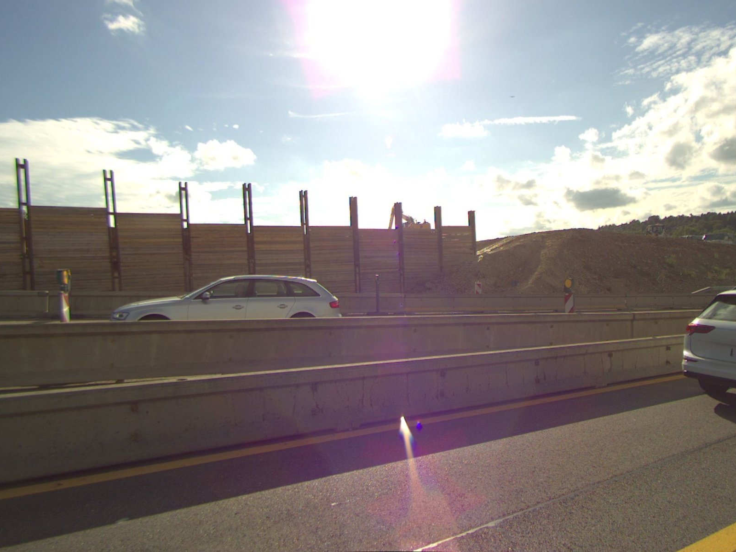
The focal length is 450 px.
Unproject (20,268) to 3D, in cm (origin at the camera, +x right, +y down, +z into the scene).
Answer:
(-1451, -30, 2007)

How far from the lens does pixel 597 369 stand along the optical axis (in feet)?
20.6

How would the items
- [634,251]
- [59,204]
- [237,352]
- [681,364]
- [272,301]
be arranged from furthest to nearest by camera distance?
[634,251] → [59,204] → [272,301] → [237,352] → [681,364]

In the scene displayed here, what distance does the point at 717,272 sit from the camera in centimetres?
3438

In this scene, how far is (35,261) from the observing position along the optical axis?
20.3m

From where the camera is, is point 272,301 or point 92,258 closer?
point 272,301

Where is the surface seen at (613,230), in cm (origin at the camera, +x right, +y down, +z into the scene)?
(2121, -376, 3767)

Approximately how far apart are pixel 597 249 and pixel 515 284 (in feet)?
37.1

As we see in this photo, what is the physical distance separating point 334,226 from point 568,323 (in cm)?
1898

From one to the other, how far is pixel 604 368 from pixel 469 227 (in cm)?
2588

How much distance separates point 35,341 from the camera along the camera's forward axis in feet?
19.9

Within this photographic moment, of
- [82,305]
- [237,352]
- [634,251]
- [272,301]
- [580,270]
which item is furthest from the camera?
[634,251]

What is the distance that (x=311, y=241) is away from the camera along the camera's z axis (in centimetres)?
2602

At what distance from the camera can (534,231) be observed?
33679 millimetres

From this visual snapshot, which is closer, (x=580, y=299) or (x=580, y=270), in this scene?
(x=580, y=299)

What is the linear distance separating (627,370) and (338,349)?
4466 millimetres

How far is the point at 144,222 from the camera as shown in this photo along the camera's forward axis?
2218 cm

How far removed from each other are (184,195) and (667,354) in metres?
22.1

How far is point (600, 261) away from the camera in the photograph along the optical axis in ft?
99.7

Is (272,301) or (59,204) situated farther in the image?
(59,204)

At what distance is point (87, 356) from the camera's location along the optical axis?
6.27 meters

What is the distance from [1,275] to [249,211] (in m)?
10.5

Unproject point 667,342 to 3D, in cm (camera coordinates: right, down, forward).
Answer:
(368, 79, 531)
